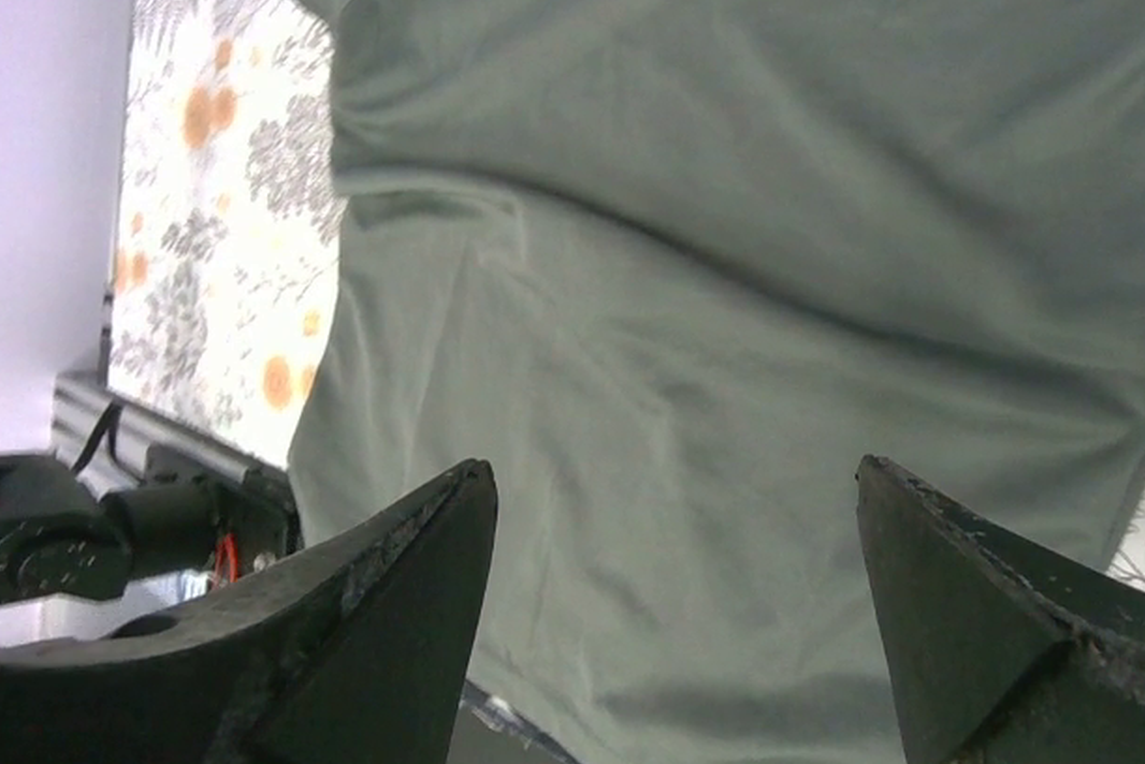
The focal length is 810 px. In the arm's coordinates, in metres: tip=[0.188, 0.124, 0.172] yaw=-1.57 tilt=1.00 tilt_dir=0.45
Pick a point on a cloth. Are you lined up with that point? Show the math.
Cloth: at (768, 235)
Spot straight below the gripper: (943, 412)
Offset right in the image: about -0.071 m
Offset up in the image: about 0.069 m
Image right, in the arm's axes = (cos(yaw), sin(yaw)) = (cos(-1.57), sin(-1.57)) = (0.001, -1.000)
Image up, in the arm's axes = (-sin(yaw), cos(yaw)) = (1.000, 0.001)
Move = offset right * image right + offset up * image up = -0.071 * (0.001, -1.000) + 0.069 * (1.000, 0.001) = (0.069, 0.071) m
Goal = tip + move = (0.188, 0.124) + (0.069, 0.071) = (0.257, 0.195) m
Distance to move = sqrt(0.069^2 + 0.071^2) = 0.099 m
Lined up (within 0.02 m)? 0.099 >= 0.02, so no
